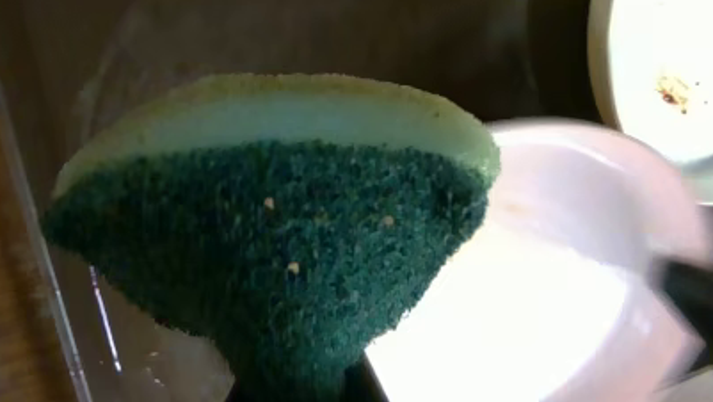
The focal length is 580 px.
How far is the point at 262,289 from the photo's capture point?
0.237ft

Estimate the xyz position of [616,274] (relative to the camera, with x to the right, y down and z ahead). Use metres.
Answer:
(0.114, 0.032, 0.266)

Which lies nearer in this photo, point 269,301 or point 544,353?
point 269,301

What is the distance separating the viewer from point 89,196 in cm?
7.3

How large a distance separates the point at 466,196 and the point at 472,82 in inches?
6.44

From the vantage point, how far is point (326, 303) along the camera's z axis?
7.4 centimetres

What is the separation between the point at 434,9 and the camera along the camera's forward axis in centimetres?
21.1

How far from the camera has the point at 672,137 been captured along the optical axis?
28.6cm

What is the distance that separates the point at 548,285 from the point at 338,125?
21.3 cm

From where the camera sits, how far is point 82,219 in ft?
0.243

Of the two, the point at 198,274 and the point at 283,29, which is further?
the point at 283,29

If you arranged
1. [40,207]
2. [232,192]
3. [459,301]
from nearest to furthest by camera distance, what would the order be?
[232,192]
[40,207]
[459,301]

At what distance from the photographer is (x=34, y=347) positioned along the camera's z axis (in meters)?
0.200

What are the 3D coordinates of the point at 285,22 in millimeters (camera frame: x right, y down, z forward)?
(-24, -61, 191)

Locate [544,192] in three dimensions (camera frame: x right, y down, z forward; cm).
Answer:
(7.4, -0.4, 23.4)

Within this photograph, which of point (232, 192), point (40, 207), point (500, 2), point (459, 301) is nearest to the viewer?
point (232, 192)

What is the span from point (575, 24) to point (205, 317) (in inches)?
8.48

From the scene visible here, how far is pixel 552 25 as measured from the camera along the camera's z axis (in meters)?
0.235

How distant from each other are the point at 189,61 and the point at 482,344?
0.567 ft

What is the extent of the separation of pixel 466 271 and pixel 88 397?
155 millimetres

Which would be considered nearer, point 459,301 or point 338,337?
point 338,337

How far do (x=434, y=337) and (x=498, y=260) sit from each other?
42 millimetres

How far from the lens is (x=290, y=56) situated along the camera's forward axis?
19.6 centimetres
